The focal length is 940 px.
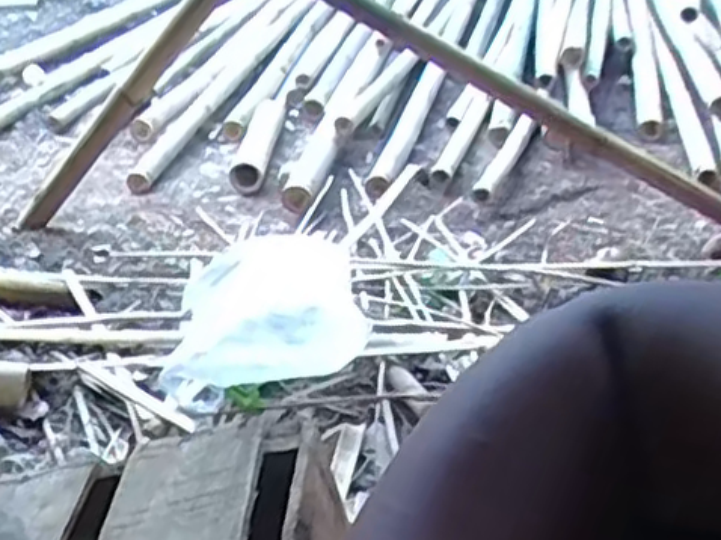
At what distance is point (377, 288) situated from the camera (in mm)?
1576

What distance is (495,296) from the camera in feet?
5.141

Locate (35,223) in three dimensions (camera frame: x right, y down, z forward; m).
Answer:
(-0.681, -0.096, 1.965)

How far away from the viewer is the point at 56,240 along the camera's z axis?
6.148 ft

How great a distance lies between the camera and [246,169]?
7.065ft

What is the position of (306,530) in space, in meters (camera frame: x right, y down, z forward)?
(-0.030, 0.145, 0.524)

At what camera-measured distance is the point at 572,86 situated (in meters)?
2.470

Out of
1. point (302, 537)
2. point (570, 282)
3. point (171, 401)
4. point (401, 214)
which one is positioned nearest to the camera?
point (302, 537)

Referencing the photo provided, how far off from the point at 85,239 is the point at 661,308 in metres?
1.677

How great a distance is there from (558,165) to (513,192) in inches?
4.61

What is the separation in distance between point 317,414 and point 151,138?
123.1 cm

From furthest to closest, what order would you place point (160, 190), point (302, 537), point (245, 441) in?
point (160, 190) > point (245, 441) > point (302, 537)

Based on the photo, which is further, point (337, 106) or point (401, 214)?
point (337, 106)

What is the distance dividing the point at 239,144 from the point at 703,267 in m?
1.195

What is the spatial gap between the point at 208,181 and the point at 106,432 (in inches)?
36.76

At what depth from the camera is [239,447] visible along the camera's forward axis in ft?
1.872

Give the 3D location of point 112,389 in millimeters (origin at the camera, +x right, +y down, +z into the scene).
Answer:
(-361, 174, 1367)

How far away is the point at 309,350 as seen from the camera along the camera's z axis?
4.473 feet

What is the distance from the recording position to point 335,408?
1.339 meters

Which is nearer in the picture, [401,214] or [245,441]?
[245,441]

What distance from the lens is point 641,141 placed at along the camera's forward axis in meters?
2.038

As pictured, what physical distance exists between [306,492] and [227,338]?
82.6 centimetres
